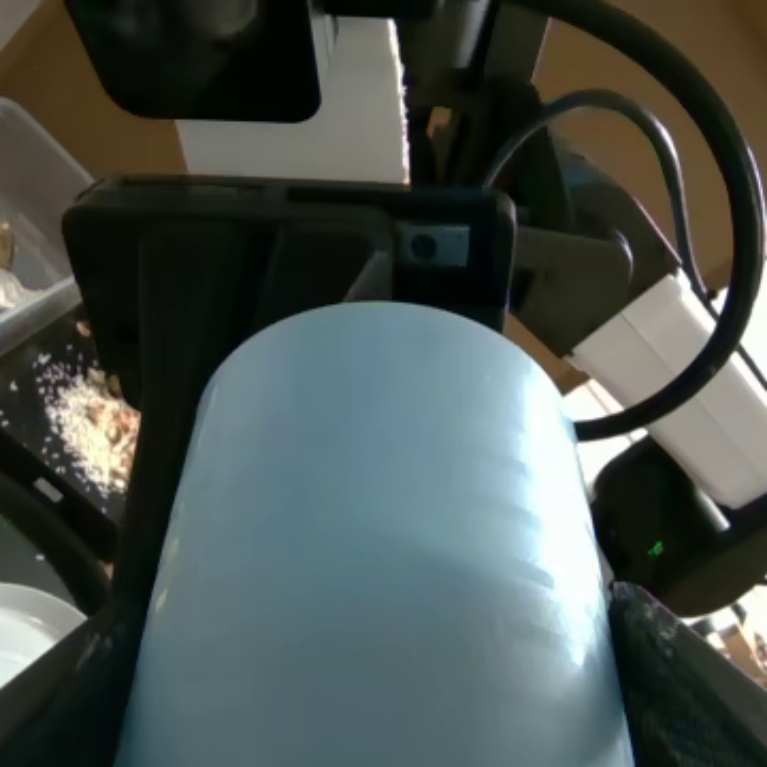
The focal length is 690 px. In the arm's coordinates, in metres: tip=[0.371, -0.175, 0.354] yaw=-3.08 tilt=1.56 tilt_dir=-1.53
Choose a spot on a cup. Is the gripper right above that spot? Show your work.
Cup: at (378, 557)
Going straight down, the gripper lands at: (371, 628)
Gap right in the image ≈ -0.016 m
Gap up in the image ≈ -0.010 m (measured in the arm's xy plane; from this camera angle, the point appears above the landing spot)
Image right, in the arm's axes = (cos(yaw), sin(yaw)) = (cos(-3.08), sin(-3.08)) = (-0.998, -0.062)
Image up, in the arm's axes = (-sin(yaw), cos(yaw)) = (0.062, -0.998)
Move = gap right × image right + gap up × image up = -0.016 × (-0.998, -0.062) + (-0.010) × (0.062, -0.998) = (0.015, 0.011) m
Goal = tip + move = (0.371, -0.175) + (0.015, 0.011) = (0.386, -0.164) m
Distance to move = √(0.015² + 0.011²) = 0.019 m
Lined up (within 0.02 m)? 0.019 < 0.02, so yes
